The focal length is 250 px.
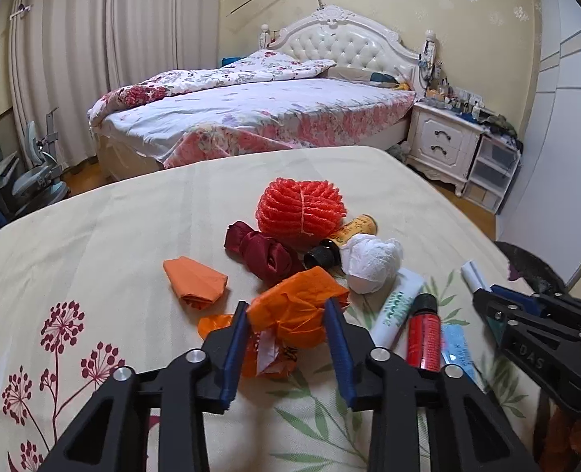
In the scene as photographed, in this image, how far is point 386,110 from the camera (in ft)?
3.864

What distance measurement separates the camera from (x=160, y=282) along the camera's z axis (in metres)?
0.180

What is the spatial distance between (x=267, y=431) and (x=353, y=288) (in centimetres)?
11.1

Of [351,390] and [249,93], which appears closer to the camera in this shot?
[351,390]

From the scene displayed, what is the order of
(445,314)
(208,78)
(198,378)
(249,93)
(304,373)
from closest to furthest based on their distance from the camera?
(198,378)
(304,373)
(445,314)
(249,93)
(208,78)

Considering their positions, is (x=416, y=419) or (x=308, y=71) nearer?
(x=416, y=419)

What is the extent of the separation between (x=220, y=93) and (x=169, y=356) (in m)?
1.088

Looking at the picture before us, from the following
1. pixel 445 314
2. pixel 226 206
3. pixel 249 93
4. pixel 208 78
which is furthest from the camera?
pixel 208 78

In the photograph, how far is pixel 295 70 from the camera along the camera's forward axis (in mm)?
1541

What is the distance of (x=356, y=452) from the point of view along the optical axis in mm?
93

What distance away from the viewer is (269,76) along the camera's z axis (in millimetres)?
1387

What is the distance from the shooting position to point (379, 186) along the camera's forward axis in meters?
0.299

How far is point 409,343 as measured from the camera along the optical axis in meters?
0.134

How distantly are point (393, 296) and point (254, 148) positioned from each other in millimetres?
500

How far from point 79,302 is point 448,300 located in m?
0.309

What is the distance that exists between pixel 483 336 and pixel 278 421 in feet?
0.534

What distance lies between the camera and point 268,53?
6.727 ft

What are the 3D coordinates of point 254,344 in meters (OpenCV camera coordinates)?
(-0.018, 0.053, 0.114)

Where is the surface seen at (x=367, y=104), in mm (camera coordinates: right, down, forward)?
(358, -612, 1023)

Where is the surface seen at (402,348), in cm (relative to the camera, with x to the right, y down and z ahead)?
(7.4, 7.3, 14.2)

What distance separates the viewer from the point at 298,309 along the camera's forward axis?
112 millimetres

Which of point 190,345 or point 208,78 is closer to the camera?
point 190,345
